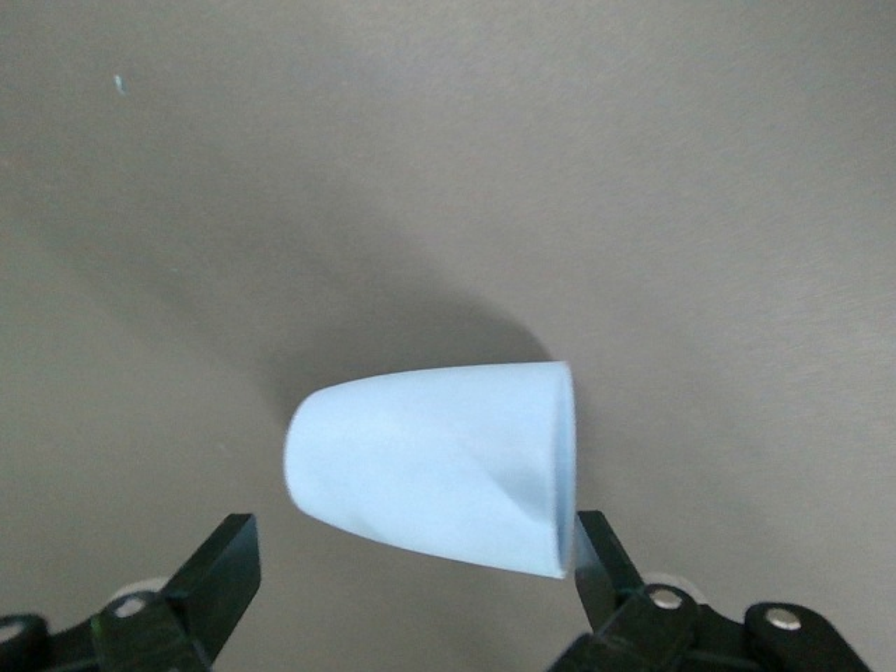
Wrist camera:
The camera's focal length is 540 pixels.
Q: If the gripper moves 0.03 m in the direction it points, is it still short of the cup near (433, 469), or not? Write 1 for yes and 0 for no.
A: 0
